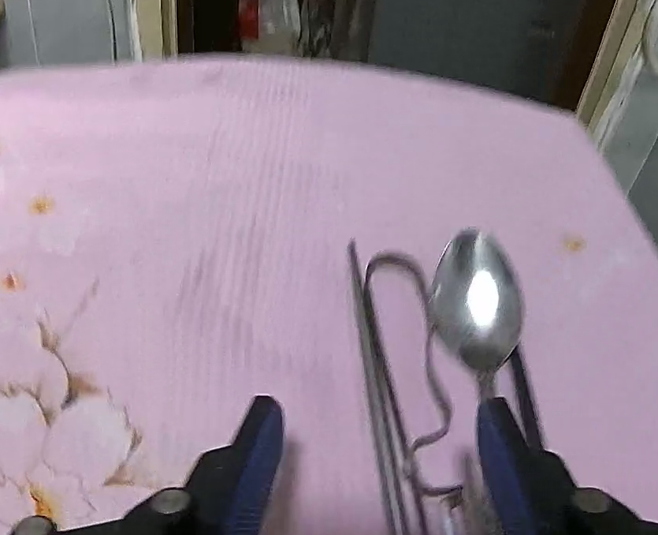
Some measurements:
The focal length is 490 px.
measured depth of the metal chopsticks at pixel [388, 445] (centimetres):
14.7
distance from camera to the thin dark-handled utensil at pixel [526, 390] (centimetres):
16.3
farthest of the spoon at pixel [479, 300] and the spot at [219, 171]:
spot at [219, 171]
farther of the spot at [641, 310] and the spot at [58, 131]:
spot at [58, 131]
camera depth of the pink cloth at pixel [199, 207] (centimetres):
21.1
the spot at [166, 278] depth value (centimetres):
18.4
